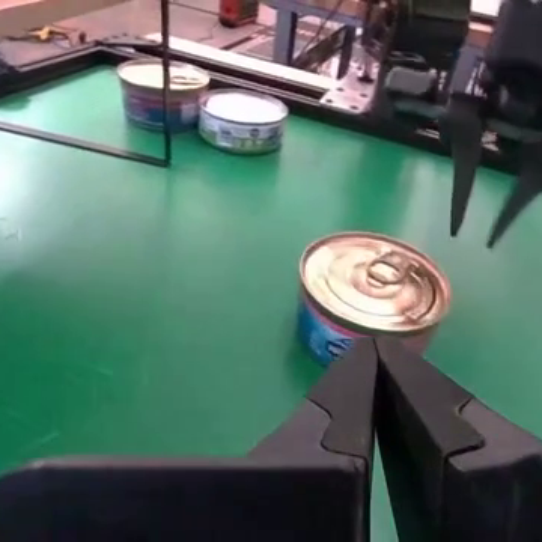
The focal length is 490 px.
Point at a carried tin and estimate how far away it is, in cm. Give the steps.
Location: (375, 288)
Opposite edges: (299, 302), (447, 285)
Apparent size = √((447 − 299)² + (302 − 285)²) = 149 px
Real size ≈ 8.0 cm
Distance from the camera = focal length × real size ÷ apparent size = 490 × 8.0 ÷ 149 = 26.3 cm
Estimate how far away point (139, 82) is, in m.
0.445
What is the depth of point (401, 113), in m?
0.358
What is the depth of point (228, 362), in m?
0.261
